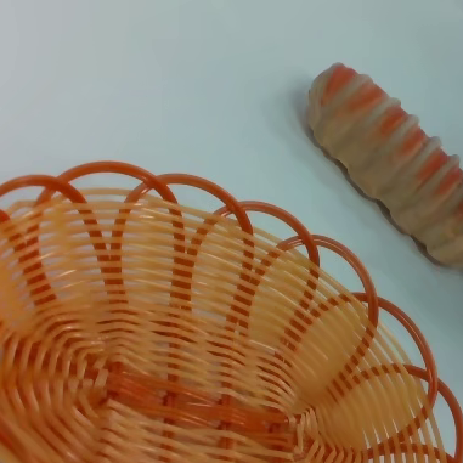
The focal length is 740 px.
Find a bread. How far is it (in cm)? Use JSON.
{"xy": [406, 164], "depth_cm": 38.3}
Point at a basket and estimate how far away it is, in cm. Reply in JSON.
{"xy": [43, 293], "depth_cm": 22.4}
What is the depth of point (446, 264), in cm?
39.6
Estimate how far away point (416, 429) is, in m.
0.246
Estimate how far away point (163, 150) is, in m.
0.327
